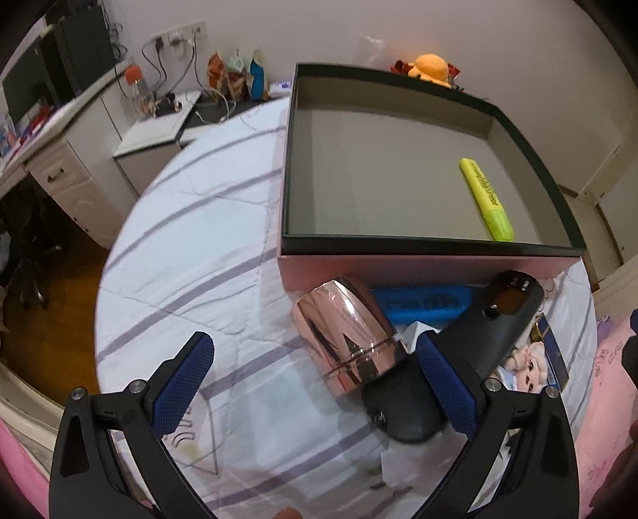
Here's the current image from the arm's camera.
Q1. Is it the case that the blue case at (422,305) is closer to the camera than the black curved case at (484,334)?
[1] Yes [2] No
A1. [2] No

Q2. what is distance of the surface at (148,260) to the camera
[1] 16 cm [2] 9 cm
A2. [1] 16 cm

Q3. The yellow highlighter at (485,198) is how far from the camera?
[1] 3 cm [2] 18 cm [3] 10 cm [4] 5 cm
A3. [2] 18 cm

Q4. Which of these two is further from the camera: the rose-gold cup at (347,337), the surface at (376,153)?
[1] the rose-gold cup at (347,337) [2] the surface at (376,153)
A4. [2] the surface at (376,153)

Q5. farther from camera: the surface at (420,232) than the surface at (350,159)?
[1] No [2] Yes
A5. [1] No

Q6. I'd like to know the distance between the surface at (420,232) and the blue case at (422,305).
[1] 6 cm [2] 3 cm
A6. [1] 6 cm

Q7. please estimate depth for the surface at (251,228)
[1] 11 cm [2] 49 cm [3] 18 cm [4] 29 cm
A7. [3] 18 cm

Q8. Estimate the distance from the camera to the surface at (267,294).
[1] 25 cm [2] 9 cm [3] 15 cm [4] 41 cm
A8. [3] 15 cm

